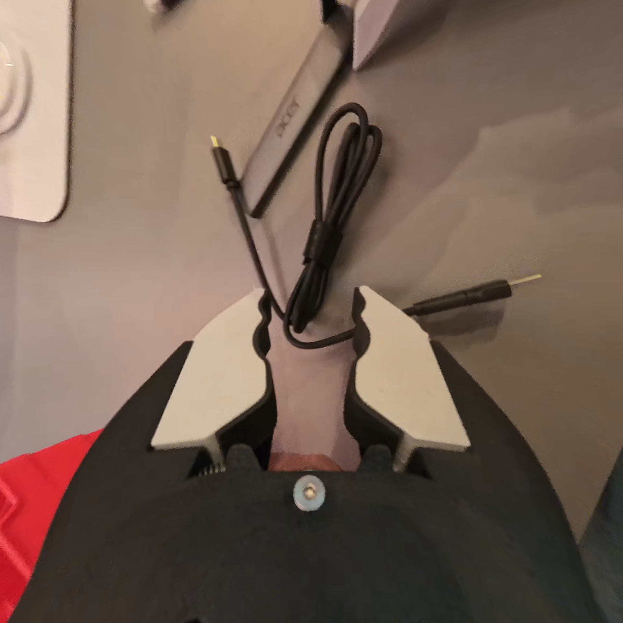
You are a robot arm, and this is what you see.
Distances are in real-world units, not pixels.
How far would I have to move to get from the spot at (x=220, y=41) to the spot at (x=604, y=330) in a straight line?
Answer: 279 millimetres.
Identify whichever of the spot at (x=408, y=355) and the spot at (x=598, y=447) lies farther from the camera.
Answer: The spot at (x=598, y=447).
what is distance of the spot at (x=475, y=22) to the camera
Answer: 131 millimetres.
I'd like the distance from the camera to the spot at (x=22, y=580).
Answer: 202 millimetres.
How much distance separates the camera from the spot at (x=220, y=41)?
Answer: 172 millimetres.
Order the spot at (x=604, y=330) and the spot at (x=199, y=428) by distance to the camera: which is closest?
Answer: The spot at (x=199, y=428).
